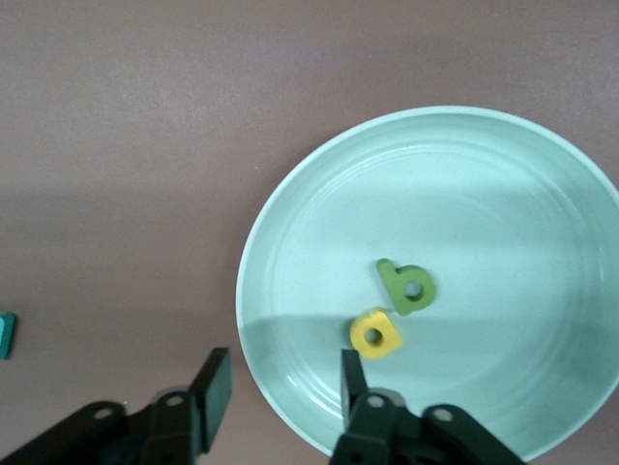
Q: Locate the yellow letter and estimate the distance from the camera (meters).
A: [376, 332], 0.211 metres
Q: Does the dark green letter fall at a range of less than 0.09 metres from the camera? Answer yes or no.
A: No.
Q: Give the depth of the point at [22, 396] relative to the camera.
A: Approx. 0.248 metres.
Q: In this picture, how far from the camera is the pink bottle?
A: Pink bottle not found.
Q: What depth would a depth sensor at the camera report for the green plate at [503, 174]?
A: Approx. 0.183 metres.
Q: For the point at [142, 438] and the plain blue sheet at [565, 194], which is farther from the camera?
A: Not visible.
